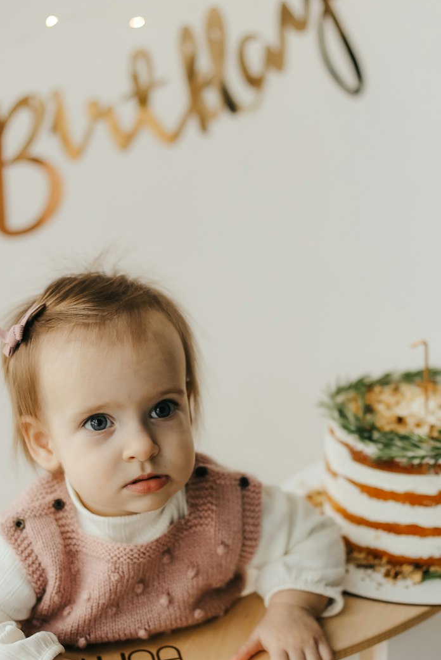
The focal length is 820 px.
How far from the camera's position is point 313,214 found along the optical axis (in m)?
1.72

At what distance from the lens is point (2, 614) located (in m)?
0.80

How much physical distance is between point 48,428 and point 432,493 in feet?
1.49

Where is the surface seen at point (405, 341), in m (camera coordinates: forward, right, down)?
(1.91, 0.43, 0.03)

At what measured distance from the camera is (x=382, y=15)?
1.69 meters

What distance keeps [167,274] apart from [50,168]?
12.0 inches

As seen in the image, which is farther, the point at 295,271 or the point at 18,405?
the point at 295,271

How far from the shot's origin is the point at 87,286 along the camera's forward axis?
82 centimetres

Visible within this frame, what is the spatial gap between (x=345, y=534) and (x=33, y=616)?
406 millimetres

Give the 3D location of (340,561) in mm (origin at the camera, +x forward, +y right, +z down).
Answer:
(956, 143, 276)

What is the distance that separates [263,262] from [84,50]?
1.76 feet

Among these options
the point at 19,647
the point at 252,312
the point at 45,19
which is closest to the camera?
the point at 19,647

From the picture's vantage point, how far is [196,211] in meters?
1.62

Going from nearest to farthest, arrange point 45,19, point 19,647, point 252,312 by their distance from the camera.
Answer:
point 19,647, point 45,19, point 252,312

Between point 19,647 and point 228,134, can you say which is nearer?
point 19,647

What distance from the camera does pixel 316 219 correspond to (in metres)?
1.73

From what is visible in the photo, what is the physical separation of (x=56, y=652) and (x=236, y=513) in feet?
0.80

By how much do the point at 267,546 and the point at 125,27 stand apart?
986 mm

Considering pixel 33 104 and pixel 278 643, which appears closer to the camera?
pixel 278 643

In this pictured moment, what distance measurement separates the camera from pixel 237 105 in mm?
1602

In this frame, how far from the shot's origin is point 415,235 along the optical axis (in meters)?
1.84

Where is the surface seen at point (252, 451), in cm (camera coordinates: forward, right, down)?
(184, 7, 28)

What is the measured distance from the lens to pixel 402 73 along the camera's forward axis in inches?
68.6
